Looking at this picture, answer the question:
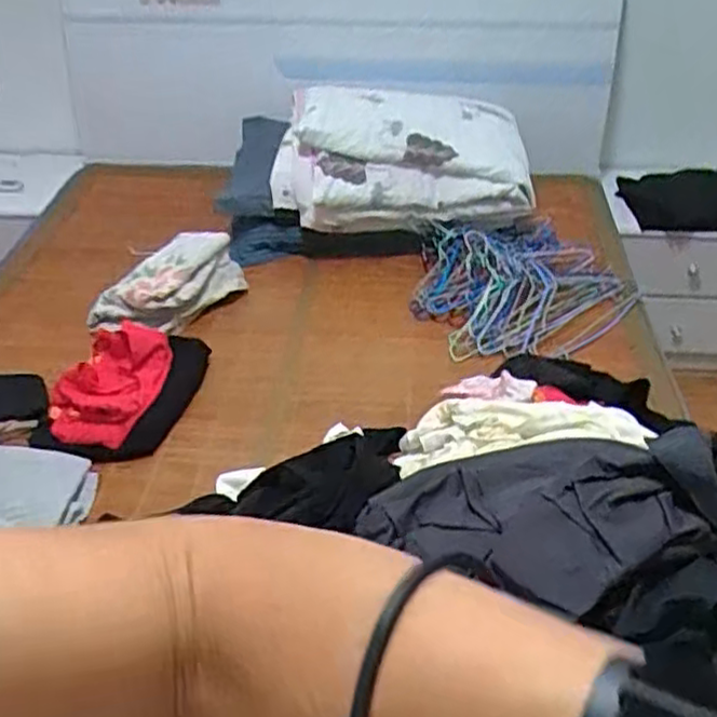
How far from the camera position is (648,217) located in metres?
2.286

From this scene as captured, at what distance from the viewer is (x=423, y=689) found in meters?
0.203

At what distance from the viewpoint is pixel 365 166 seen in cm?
173.0

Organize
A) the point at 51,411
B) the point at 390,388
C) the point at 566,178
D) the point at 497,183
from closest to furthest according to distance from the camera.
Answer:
the point at 51,411 < the point at 390,388 < the point at 497,183 < the point at 566,178

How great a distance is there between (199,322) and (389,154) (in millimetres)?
608

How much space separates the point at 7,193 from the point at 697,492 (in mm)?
1778

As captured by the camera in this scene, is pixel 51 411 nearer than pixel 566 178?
Yes

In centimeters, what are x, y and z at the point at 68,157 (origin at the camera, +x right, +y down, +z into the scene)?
(-85.3, -59.3, 221.5)

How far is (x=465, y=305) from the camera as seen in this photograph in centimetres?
162.9

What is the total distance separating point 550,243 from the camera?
6.090 feet

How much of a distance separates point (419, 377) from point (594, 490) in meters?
0.593

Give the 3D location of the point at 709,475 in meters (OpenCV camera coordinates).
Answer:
(0.394, 0.131, 0.843)

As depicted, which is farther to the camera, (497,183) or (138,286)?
(497,183)

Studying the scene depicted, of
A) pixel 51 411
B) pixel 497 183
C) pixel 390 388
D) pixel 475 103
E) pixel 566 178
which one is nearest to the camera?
pixel 51 411

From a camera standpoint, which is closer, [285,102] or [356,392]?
[356,392]

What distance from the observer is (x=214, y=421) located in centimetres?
135.1

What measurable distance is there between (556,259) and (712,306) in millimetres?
663

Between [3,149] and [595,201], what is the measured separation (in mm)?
1653

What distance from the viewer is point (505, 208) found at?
1739 millimetres

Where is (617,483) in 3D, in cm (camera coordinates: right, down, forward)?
(30.1, 14.5, 87.6)

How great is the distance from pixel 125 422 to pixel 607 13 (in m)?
1.656

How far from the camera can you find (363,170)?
5.671 feet

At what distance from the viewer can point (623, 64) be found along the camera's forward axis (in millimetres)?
2145
